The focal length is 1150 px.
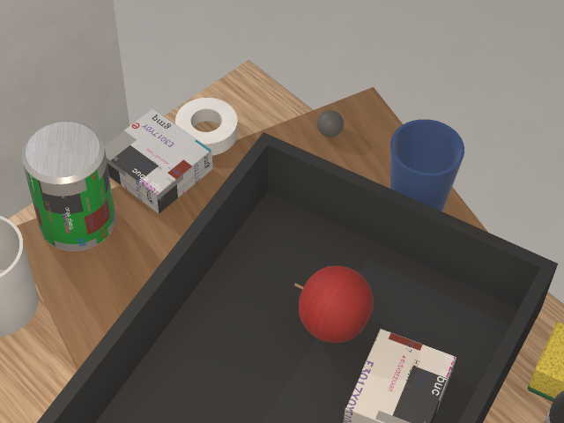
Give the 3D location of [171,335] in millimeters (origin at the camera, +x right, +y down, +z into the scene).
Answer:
(-100, 112, 1038)

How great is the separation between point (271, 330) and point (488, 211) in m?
1.17

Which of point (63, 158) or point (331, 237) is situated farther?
point (331, 237)

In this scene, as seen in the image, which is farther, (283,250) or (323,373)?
(283,250)

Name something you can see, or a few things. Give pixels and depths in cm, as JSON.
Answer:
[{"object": "ball", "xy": [330, 123], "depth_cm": 116.8}, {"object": "cup", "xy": [426, 156], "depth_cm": 109.1}]

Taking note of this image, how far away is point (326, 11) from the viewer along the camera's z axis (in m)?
2.46

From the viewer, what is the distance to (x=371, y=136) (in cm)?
119.1

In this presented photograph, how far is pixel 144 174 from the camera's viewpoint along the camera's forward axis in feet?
3.66

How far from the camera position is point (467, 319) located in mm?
1054

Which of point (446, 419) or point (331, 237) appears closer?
point (446, 419)

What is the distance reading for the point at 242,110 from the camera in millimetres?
1211

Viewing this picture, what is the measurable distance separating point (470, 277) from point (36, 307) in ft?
1.32

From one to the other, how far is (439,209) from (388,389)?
7.56 inches

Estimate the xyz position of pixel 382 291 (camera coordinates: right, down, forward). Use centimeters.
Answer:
(9.4, 7.5, 107.1)

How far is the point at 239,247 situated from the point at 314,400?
0.18m

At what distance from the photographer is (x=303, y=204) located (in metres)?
1.12

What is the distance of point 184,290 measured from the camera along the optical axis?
1046mm

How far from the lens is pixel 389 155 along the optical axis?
117.6cm
